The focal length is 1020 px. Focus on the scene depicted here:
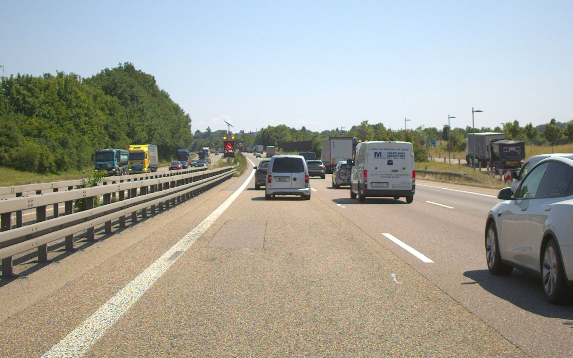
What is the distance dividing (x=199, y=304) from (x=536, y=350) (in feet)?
12.7

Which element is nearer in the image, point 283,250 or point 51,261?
point 51,261

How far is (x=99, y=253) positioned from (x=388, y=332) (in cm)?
878

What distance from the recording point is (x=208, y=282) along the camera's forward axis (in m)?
13.0

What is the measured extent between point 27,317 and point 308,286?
3.86 meters

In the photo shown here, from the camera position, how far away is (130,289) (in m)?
12.2

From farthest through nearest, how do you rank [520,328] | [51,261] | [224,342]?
[51,261]
[520,328]
[224,342]

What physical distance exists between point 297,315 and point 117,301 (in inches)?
86.7

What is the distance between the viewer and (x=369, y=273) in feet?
46.9

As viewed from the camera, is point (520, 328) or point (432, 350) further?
point (520, 328)

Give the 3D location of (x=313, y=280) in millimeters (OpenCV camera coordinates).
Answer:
(379, 1349, 13203)

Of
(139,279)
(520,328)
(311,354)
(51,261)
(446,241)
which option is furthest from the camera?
(446,241)

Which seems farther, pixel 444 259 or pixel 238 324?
pixel 444 259

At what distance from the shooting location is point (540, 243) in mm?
11748

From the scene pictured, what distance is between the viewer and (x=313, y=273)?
553 inches

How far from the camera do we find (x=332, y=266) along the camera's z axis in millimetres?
15037

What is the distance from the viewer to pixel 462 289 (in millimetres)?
12344

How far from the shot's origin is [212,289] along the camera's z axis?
40.1 feet

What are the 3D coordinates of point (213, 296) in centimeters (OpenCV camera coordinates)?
(-81, 136, 1155)

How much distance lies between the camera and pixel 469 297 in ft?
38.2

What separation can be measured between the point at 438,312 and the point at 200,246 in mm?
8568

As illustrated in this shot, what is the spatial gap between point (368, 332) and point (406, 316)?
1.07 m

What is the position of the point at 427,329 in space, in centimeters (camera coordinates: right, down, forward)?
(133, 142, 948)
